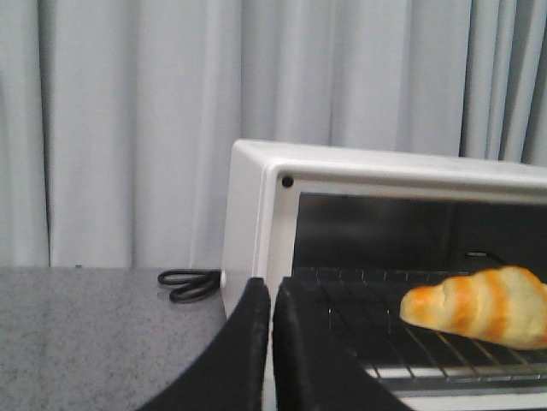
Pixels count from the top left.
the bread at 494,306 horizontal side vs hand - right
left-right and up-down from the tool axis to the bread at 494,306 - 161 millimetres right, 115 millimetres down
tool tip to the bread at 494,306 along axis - 158 millimetres
